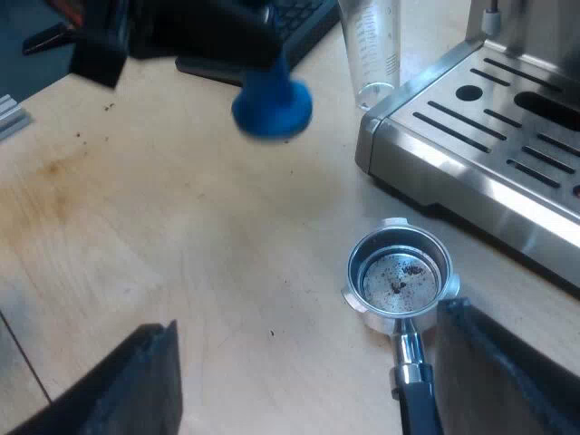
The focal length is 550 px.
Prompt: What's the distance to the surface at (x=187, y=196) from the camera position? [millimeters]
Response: ~474mm

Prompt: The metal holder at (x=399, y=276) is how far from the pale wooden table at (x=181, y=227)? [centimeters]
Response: ~19.9cm

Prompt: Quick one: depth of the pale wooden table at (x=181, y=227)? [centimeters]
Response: ~45.1cm

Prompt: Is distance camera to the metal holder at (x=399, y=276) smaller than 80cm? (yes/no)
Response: Yes

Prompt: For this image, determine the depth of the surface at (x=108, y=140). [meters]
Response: ~0.544m

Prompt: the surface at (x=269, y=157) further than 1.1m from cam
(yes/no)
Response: No

